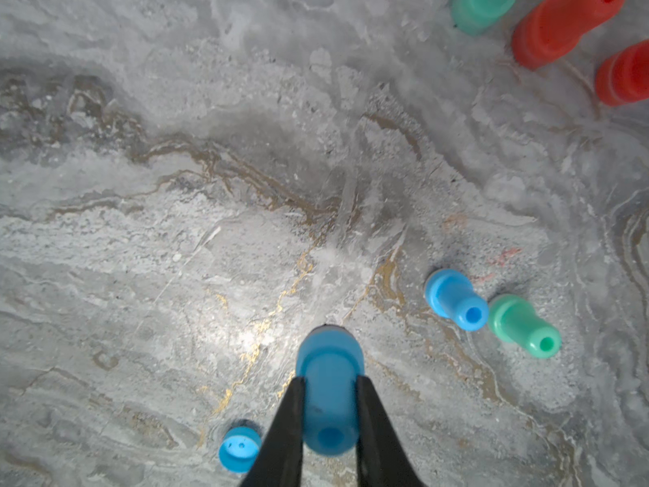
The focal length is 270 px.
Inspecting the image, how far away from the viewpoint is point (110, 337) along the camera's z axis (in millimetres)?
171

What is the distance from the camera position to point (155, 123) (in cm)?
14.8

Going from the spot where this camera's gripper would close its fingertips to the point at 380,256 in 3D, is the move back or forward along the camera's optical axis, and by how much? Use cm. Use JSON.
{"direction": "forward", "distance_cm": 6.7}

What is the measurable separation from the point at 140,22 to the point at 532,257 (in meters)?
0.250

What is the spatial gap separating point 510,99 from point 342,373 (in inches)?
6.33

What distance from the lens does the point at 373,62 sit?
14.3 centimetres

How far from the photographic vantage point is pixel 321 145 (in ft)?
0.495

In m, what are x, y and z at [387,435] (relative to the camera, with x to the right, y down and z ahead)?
(0.016, 0.044, 0.068)

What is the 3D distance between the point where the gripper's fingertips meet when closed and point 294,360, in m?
0.085

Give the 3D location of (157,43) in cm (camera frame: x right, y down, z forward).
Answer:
(-8.5, -9.6, 14.1)

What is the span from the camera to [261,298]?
0.548 ft

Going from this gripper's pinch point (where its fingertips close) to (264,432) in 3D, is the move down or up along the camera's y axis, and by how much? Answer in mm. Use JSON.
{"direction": "down", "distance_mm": 68}

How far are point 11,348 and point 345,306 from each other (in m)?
0.202

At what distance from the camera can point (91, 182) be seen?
154 mm

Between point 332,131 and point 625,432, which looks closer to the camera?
point 332,131

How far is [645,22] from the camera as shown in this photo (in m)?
0.141

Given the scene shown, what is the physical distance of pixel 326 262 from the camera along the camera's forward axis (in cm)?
16.3

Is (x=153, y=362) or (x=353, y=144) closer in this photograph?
(x=353, y=144)

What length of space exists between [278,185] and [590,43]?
186 mm

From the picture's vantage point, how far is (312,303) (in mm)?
168

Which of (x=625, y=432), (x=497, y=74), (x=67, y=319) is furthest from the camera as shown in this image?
(x=625, y=432)

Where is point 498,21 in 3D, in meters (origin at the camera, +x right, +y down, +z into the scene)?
(0.093, -0.110, 0.140)

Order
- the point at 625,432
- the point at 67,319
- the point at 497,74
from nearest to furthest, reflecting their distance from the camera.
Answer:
1. the point at 497,74
2. the point at 67,319
3. the point at 625,432

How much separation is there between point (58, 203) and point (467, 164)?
231 mm

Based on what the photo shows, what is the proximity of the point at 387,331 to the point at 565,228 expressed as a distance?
0.123 m

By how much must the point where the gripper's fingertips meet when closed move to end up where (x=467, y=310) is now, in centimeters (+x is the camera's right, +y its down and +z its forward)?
(6.9, -1.7, 4.0)

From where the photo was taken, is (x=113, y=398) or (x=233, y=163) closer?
(x=233, y=163)
